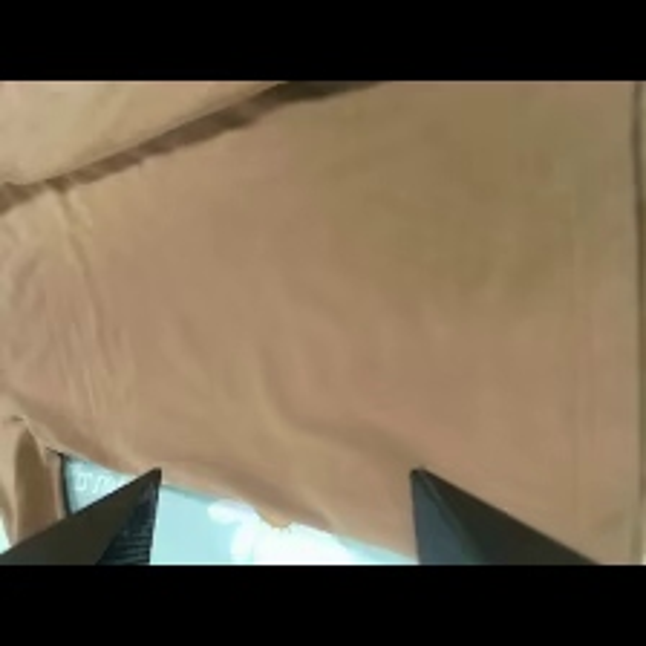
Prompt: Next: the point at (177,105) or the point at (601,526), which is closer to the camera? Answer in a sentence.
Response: When the point at (177,105) and the point at (601,526) are compared by distance to the camera, the closer is the point at (601,526).

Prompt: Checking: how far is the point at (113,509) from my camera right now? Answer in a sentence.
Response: The estimated depth of the point at (113,509) from the camera is 16.0cm.

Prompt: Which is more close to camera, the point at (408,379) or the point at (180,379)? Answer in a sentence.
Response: The point at (408,379) and the point at (180,379) differ in depth, and the closer of them is the point at (408,379).

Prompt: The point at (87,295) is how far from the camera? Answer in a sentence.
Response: From the viewpoint of this photo, the point at (87,295) is 44.7cm away.

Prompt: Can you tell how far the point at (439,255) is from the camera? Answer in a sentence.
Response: From where the picture was taken, the point at (439,255) is about 26.0cm away.

